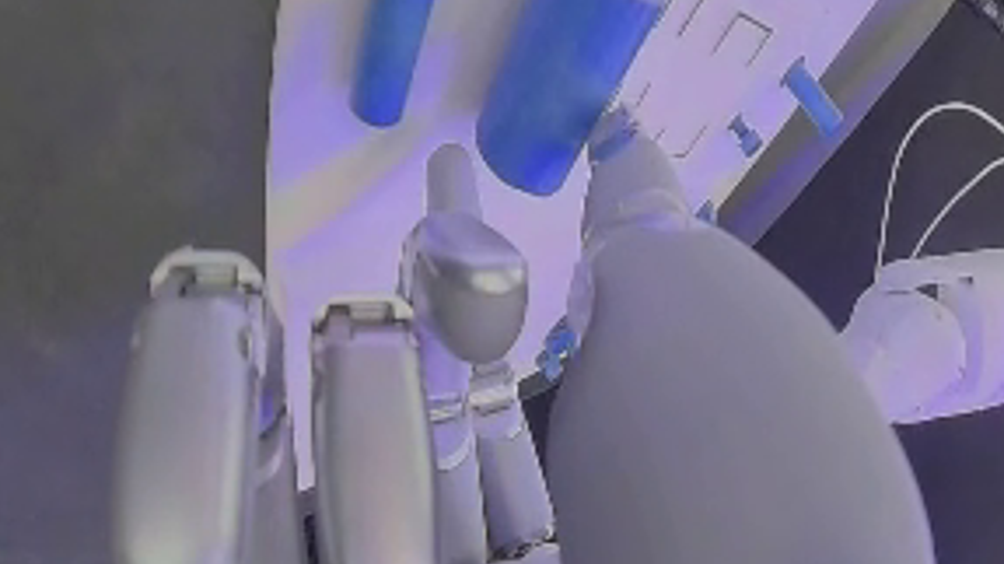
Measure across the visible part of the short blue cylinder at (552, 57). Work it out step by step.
Physical size ≈ 3.1 cm
Edges: (512, 37), (619, 91)
Apparent size = √((619 − 512)² + (91 − 37)²) = 120 px
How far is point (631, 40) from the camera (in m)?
0.115
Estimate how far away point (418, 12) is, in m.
0.092
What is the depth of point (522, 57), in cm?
12.0
